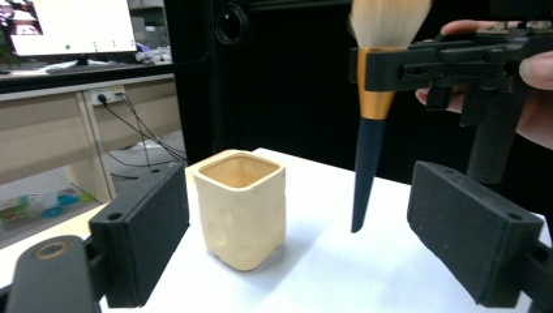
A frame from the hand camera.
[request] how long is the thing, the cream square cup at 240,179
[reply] It's about 5.5 inches long.
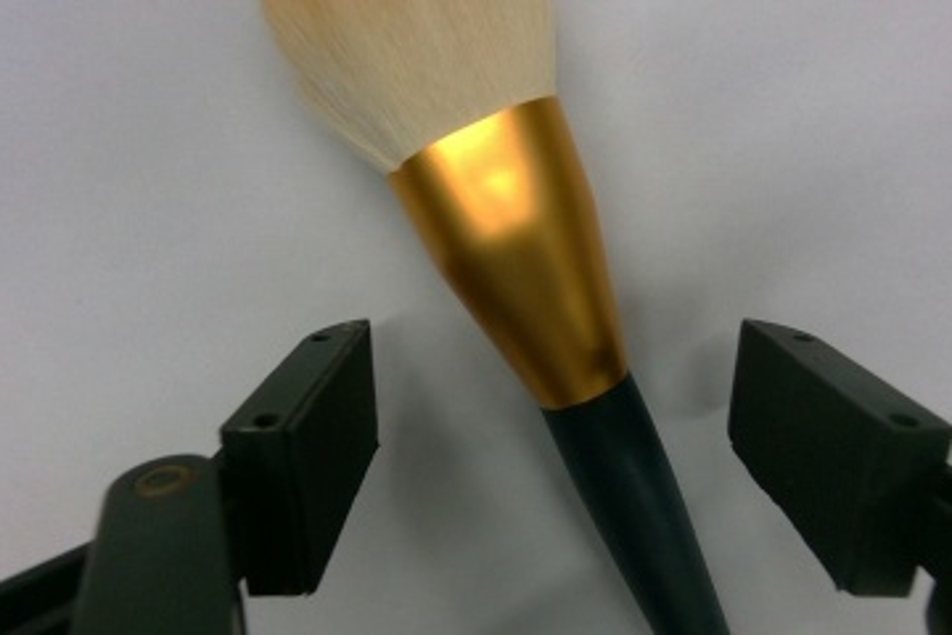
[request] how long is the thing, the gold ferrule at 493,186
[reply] It's about 1.7 inches long.
